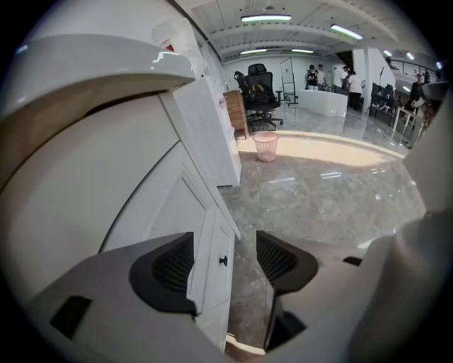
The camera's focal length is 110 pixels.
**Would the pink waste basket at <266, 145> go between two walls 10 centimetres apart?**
no

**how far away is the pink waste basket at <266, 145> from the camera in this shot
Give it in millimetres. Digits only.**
980

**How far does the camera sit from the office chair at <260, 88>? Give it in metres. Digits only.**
1.519

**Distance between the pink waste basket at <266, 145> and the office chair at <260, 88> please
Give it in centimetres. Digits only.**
144.1

